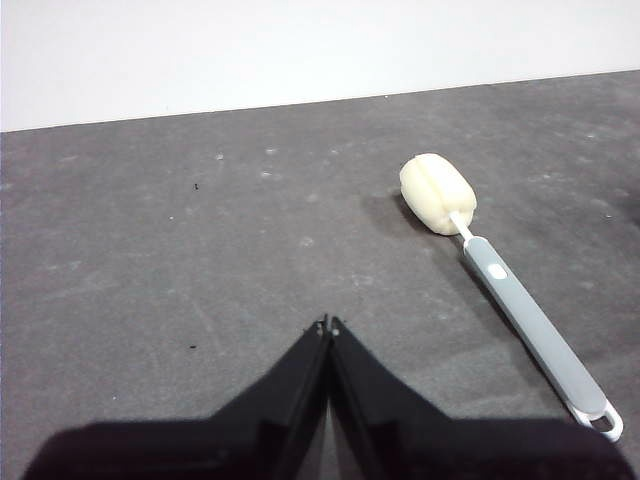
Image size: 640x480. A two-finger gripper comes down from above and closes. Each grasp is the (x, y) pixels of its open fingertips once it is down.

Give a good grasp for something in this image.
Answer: [[436, 246], [488, 239]]

